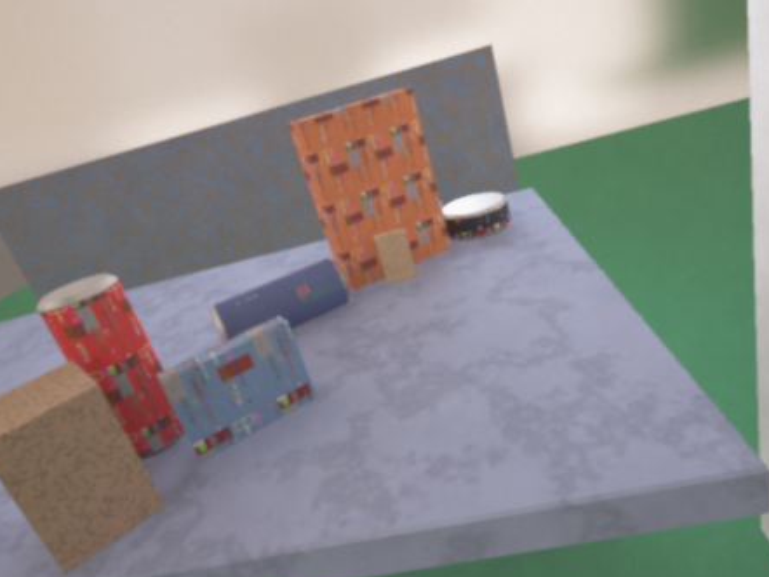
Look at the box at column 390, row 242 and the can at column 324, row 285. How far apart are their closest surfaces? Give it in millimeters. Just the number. 50
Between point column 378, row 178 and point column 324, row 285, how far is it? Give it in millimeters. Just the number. 140
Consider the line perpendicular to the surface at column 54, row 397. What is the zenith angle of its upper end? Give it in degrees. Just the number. 1
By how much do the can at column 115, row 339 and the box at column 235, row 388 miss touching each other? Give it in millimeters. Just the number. 25
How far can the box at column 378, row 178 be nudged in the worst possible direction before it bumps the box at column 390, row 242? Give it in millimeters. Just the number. 17
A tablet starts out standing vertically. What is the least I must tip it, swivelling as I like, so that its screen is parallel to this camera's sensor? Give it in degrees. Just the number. 21
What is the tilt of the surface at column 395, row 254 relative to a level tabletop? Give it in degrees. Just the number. 90
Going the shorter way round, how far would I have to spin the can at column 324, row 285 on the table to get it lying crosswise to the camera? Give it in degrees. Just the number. 26
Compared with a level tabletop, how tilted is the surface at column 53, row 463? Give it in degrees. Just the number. 90
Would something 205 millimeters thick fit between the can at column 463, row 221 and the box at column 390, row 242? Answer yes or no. no
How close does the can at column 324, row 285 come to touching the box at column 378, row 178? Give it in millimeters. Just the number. 17
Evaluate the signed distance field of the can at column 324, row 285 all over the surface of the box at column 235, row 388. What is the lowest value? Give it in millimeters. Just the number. 114
